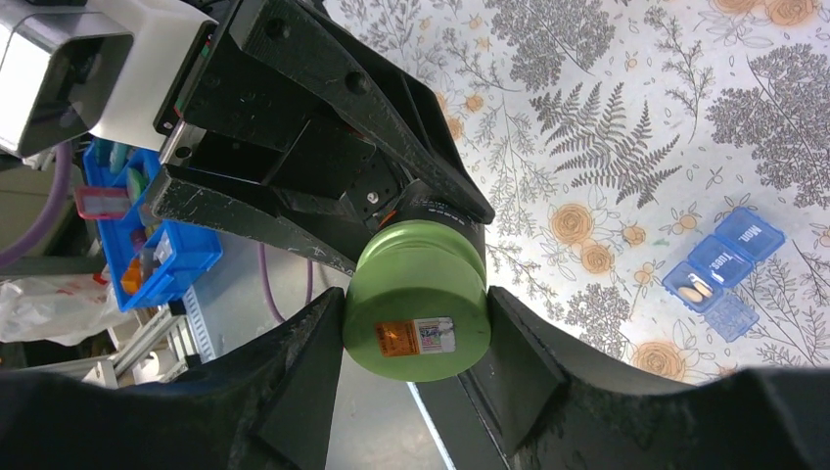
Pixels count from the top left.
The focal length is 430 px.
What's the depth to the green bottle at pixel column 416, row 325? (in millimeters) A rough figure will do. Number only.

131

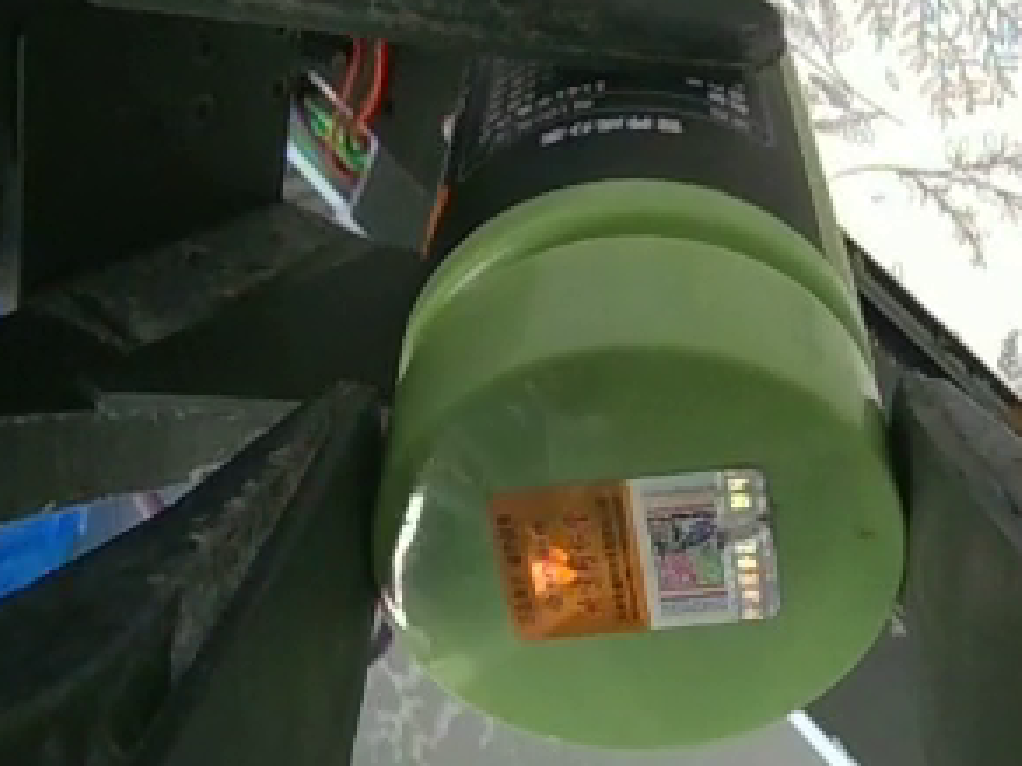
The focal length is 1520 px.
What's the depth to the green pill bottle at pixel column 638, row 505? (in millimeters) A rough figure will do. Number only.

132

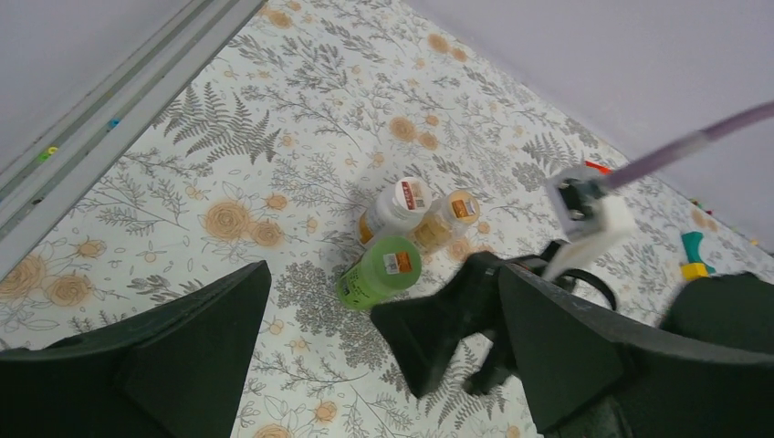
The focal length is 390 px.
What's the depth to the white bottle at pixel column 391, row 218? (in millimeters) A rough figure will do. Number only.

384

